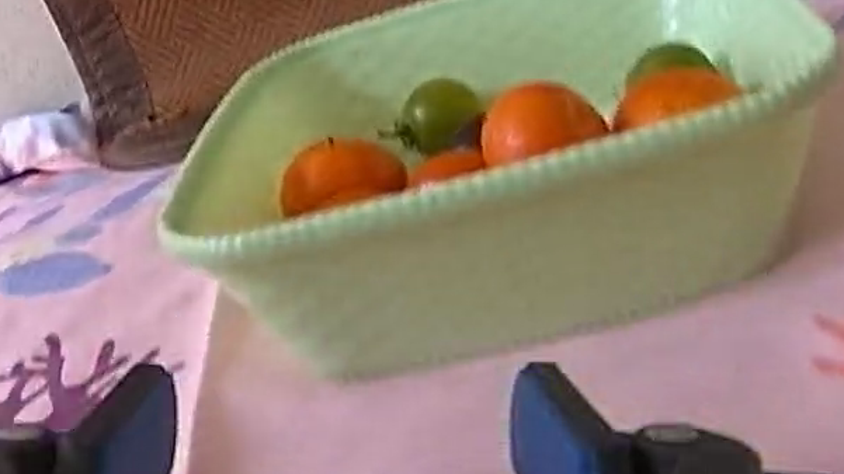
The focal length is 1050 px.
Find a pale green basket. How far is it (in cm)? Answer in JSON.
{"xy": [631, 223], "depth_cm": 21.8}
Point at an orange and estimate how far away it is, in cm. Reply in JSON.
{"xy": [538, 117], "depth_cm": 26.2}
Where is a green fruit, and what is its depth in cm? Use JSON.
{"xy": [436, 110], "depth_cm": 34.6}
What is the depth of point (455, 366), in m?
0.245
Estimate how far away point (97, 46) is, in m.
0.584
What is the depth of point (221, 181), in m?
0.294
